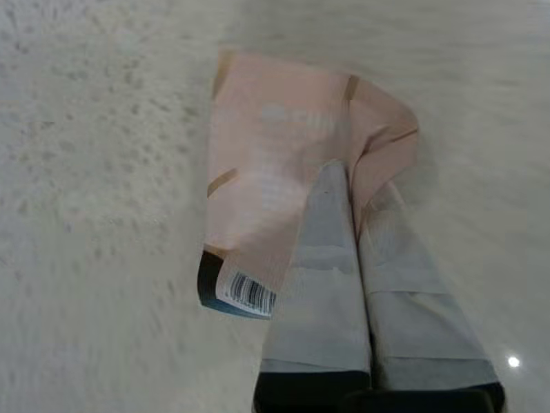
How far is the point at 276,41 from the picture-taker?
5.54 inches

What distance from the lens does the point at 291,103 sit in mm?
129

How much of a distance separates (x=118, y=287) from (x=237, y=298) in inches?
2.05

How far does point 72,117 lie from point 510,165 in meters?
0.15

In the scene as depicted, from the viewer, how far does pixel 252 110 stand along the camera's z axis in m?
0.13

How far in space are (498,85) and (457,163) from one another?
2.8 centimetres

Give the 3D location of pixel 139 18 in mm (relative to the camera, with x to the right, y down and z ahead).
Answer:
(-42, -59, 142)

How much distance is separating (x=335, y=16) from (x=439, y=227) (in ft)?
0.27

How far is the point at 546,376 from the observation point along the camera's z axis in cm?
17.6

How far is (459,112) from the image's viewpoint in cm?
14.4

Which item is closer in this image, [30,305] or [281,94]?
[281,94]

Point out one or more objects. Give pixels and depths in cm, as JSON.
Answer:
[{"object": "pinkish-beige sachet", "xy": [272, 146], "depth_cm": 13.4}]

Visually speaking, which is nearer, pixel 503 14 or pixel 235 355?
pixel 503 14

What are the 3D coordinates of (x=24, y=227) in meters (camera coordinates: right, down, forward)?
(-0.091, 0.008, 0.169)

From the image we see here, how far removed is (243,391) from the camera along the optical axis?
187mm

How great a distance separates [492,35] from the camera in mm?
135

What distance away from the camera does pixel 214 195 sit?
0.470ft
